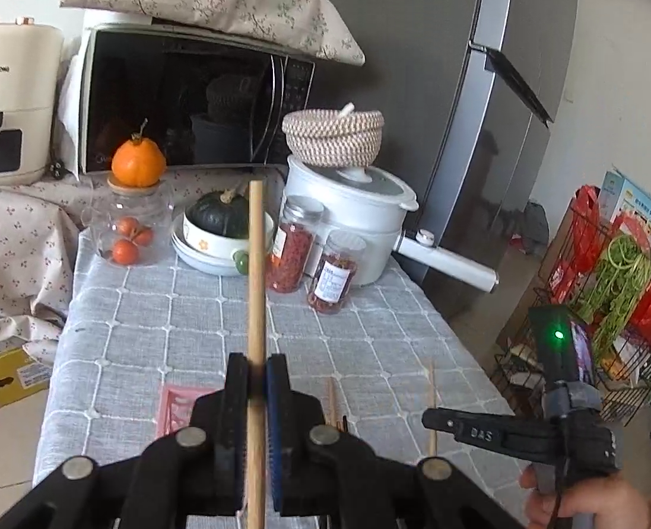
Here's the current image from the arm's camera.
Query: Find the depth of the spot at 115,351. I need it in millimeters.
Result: 360
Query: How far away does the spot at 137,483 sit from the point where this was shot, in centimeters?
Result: 5.3
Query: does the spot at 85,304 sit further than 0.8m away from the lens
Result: nope
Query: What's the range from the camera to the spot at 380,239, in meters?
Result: 0.596
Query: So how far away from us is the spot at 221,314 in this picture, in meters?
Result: 0.482
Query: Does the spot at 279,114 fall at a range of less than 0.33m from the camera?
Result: nope
